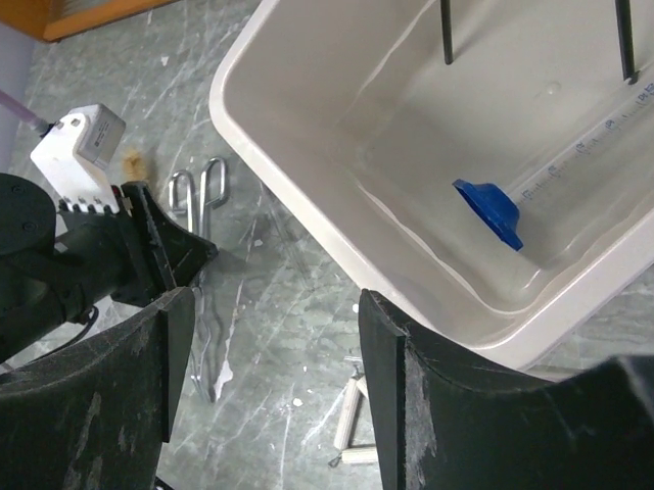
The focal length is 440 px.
Depth check: is point [635, 96] in front of point [287, 315] from the camera's point of view?
(1) Yes
(2) No
1
Depth estimate for point [574, 197], please.
(1) 286 mm
(2) 516 mm
1
Where along the depth axis is point [323, 156], counting from the camera?
(1) 316 mm
(2) 166 mm
1
